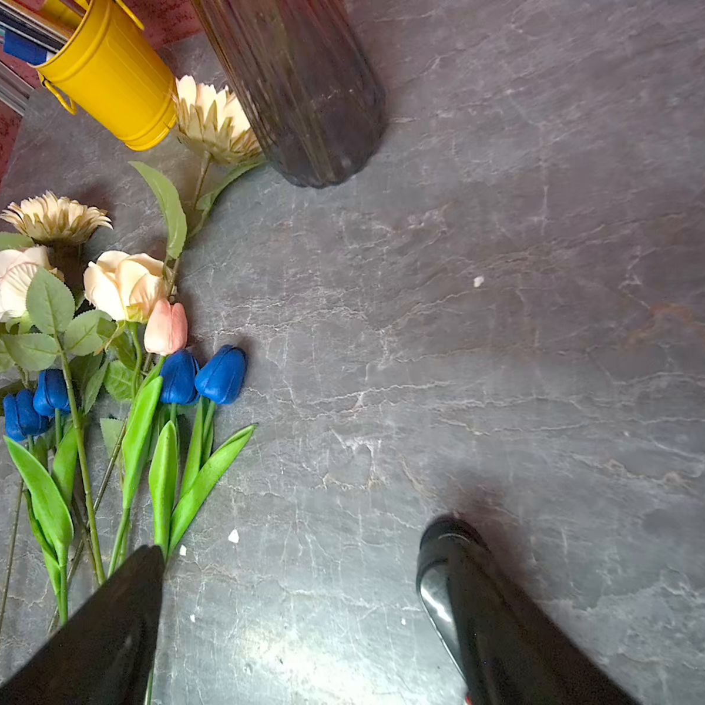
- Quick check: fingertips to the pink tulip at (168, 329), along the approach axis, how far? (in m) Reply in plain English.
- To be level with the pink tulip at (168, 329), the gripper must still advance 0.239 metres.
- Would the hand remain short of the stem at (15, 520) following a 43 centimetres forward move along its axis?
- No
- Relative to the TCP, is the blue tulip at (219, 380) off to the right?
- No
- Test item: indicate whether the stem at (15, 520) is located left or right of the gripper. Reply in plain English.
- The side of the gripper that the stem at (15, 520) is on is the left.
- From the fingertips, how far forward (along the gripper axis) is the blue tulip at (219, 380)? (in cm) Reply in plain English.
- Along the gripper's pointing direction, the blue tulip at (219, 380) lies ahead of the fingertips by 19.2 centimetres.
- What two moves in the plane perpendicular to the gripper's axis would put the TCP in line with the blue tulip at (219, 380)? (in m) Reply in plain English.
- Aligning the claw with the blue tulip at (219, 380) in the gripper's own frame takes 0.063 metres to the left and 0.067 metres down.
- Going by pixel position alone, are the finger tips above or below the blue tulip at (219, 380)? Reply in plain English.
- In the shot, the finger tips are below the blue tulip at (219, 380).
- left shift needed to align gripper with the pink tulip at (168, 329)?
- Yes
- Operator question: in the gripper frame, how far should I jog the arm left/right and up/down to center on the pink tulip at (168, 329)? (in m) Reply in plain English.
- Aligning the claw with the pink tulip at (168, 329) in the end effector's frame takes 0.113 metres to the left and 0.049 metres down.
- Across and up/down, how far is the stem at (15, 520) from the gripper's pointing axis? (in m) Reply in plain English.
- The sideways and vertical offset from the gripper's axis to the stem at (15, 520) is 0.275 metres to the left and 0.222 metres down.
